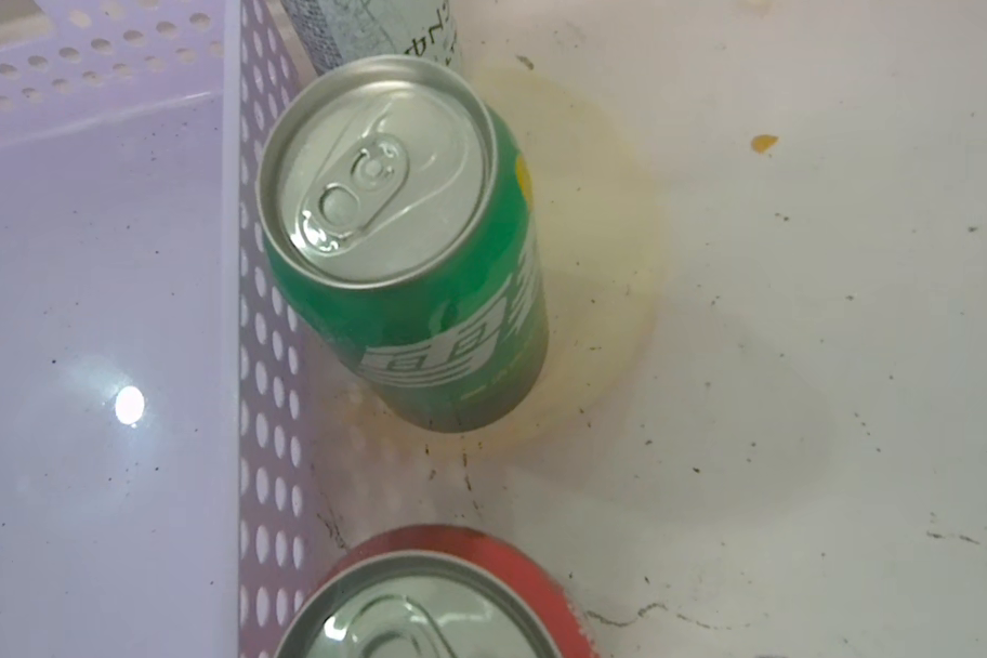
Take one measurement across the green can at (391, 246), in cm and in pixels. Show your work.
Actual span ≈ 5.8 cm
Opposite edges: (269, 261), (533, 230)
Span in the image = √((533 - 269)² + (261 - 230)²) = 266 px
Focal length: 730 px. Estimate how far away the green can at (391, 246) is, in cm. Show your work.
Depth = focal length · actual span / span in the image = 730 · 5.8 / 266 = 15.9 cm
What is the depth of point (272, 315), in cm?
23.2
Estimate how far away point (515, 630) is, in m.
0.123
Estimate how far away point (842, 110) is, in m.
0.260
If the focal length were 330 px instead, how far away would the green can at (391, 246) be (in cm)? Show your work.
Depth = focal length · actual span / span in the image = 330 · 5.8 / 266 = 7.2 cm
